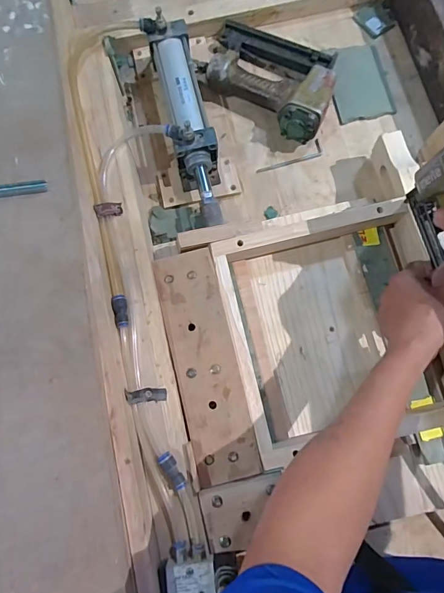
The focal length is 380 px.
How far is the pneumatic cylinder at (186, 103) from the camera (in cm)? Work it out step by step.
Opposite edges: (158, 6), (216, 225)
Real size ≈ 33.4 cm
Size in pixels = √((216 - 158)² + (225 - 6)²) = 227 px
Depth = focal length × real size / size in pixels = 380 × 33.4 / 227 = 55.9 cm
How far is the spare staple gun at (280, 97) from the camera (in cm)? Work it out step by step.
Opposite edges: (197, 63), (328, 107)
Real size ≈ 21.7 cm
Size in pixels = √((328 - 197)² + (107 - 63)²) = 138 px
Depth = focal length × real size / size in pixels = 380 × 21.7 / 138 = 59.8 cm
